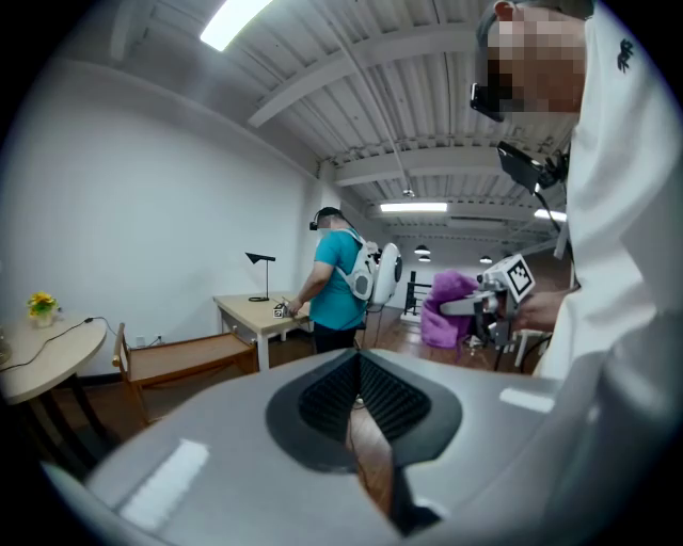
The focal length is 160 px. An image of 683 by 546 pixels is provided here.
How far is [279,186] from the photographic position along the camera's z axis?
5.767 ft

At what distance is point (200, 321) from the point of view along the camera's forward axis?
1.161 m

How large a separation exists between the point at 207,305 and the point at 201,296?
104 mm

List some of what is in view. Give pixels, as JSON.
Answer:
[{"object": "shelf", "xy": [180, 358]}]

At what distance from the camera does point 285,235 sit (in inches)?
77.32

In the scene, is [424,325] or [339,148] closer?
[424,325]

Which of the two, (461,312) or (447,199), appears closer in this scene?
(461,312)

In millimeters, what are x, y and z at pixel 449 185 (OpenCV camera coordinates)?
(1978, -1605, 2454)

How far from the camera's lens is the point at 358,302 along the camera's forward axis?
1002mm

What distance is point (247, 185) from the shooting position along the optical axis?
1409mm

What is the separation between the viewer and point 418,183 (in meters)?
2.654

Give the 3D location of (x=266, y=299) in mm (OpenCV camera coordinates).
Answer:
(-723, 263, 1427)

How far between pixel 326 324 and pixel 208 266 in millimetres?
1199

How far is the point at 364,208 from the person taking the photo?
147.51 inches

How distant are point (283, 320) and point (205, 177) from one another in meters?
1.415

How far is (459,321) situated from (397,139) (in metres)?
2.292

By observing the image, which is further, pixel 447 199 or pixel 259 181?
pixel 447 199

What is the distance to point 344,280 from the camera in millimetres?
952
